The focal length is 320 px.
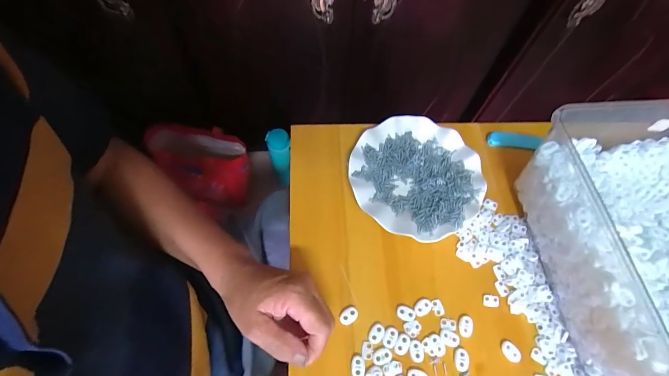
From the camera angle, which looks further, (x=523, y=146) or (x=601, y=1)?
(x=601, y=1)

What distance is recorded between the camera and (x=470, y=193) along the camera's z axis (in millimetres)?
438

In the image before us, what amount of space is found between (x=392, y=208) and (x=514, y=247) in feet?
0.545

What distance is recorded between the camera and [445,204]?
0.432 meters

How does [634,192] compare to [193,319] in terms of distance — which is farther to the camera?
[634,192]

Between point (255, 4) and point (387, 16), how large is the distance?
0.827ft

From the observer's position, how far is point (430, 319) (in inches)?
15.08

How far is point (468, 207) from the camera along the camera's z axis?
16.87 inches

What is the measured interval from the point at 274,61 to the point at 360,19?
248 millimetres

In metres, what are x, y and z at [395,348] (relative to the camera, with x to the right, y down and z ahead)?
(0.070, 0.182, 0.367)

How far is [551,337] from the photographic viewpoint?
37.8cm

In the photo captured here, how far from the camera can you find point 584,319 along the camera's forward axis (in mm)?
348

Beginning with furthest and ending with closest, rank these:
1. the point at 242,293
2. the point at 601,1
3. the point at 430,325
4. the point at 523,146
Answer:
the point at 601,1, the point at 523,146, the point at 430,325, the point at 242,293

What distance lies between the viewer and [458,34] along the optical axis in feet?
2.182

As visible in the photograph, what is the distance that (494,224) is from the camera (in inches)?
17.30

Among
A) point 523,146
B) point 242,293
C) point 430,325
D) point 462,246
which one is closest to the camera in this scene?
point 242,293

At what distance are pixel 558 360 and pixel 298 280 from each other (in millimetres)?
312

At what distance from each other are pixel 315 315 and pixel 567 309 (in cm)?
29.5

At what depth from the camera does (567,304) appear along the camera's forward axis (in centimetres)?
37.4

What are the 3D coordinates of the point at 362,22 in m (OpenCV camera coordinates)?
(0.058, -0.347, 0.678)

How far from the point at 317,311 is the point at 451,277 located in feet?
0.626

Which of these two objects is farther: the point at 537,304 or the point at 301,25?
the point at 301,25

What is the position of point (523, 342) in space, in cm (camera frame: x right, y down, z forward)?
(22.1, 18.1, 37.8)
